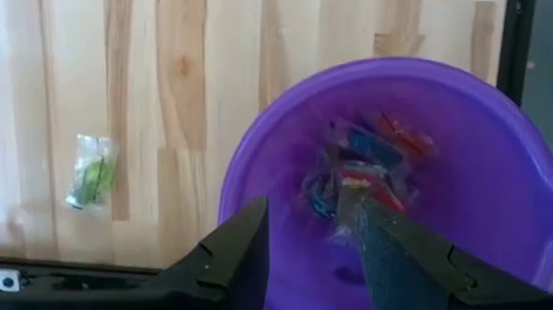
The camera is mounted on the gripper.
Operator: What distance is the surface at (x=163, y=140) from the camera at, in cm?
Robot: 32.5cm
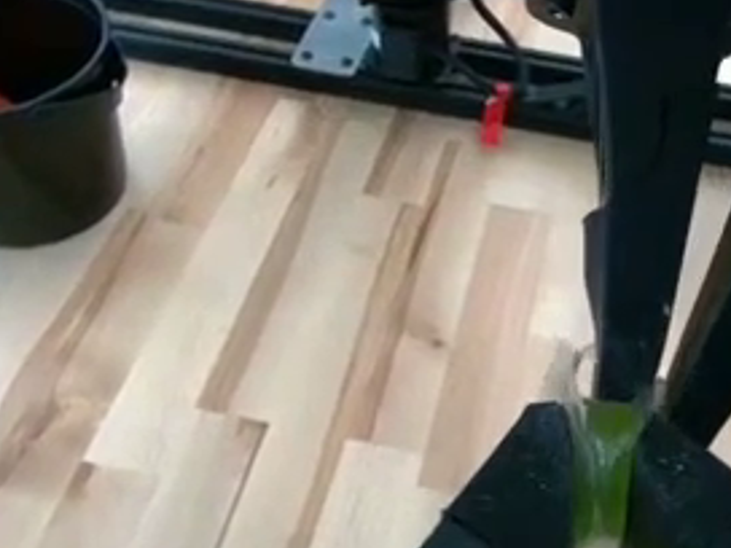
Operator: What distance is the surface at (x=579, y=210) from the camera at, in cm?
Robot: 59.2cm
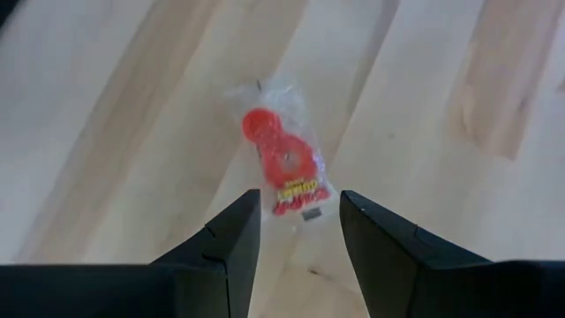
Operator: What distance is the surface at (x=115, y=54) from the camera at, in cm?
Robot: 15.0cm
